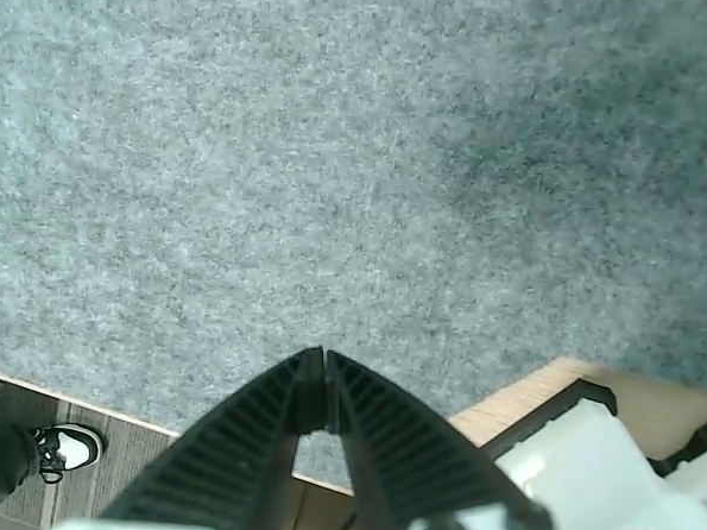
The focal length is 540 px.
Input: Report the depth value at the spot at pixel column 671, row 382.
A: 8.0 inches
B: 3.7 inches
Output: A: 8.0 inches
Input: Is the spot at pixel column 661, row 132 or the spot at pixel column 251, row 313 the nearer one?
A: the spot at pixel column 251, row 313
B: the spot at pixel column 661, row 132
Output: B: the spot at pixel column 661, row 132
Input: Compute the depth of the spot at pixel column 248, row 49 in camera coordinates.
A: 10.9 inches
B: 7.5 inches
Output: B: 7.5 inches
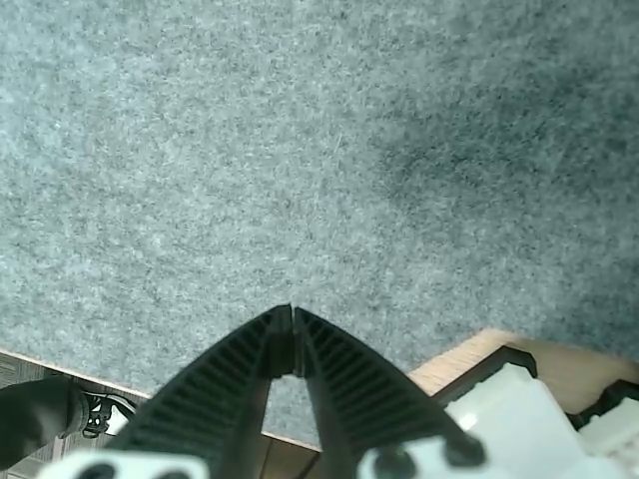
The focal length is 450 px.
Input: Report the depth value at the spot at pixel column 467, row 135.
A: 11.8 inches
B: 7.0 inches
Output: B: 7.0 inches
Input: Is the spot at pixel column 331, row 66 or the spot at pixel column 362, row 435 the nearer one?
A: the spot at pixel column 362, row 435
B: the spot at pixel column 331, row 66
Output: A: the spot at pixel column 362, row 435
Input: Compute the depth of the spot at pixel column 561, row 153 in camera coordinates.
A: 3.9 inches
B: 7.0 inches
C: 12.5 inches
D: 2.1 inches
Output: B: 7.0 inches
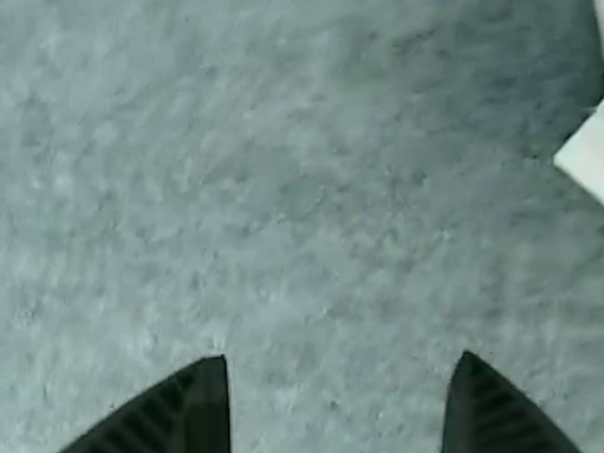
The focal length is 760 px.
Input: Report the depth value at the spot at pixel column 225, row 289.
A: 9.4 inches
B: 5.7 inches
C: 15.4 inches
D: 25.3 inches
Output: A: 9.4 inches
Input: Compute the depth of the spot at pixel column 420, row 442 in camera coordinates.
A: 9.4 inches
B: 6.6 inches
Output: A: 9.4 inches
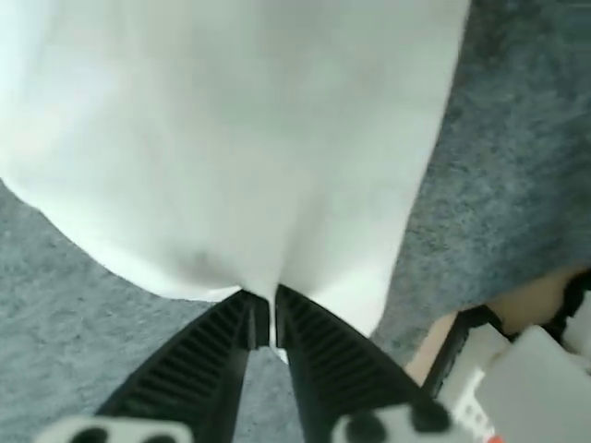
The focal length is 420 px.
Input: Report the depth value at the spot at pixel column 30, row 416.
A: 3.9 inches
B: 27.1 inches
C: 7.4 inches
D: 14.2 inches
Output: C: 7.4 inches
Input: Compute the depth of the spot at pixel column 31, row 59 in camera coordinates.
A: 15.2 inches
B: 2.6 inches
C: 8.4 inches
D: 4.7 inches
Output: D: 4.7 inches
